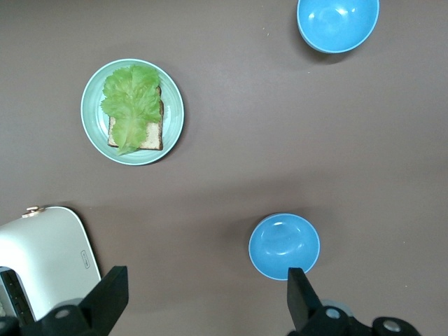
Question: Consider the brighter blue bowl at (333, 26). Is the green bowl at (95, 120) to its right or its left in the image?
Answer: left

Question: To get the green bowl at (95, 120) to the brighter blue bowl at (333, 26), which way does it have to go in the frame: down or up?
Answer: up

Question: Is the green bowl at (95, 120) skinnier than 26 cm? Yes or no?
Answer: yes

